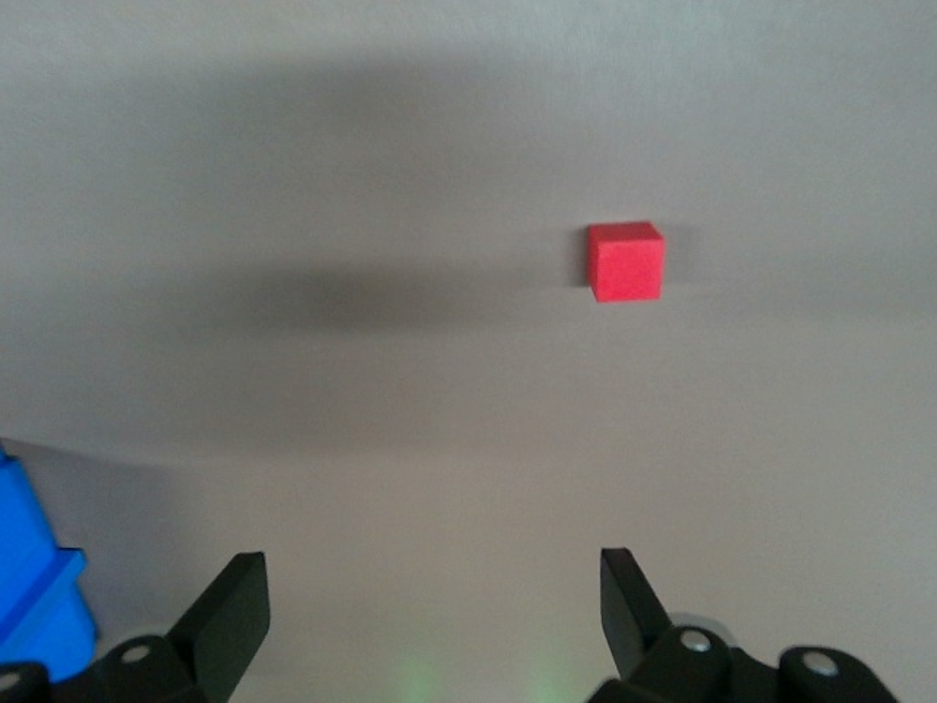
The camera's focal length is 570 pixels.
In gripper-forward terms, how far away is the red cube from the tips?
About 148 millimetres
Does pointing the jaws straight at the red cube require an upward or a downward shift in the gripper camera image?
Up
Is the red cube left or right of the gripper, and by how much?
94 millimetres right
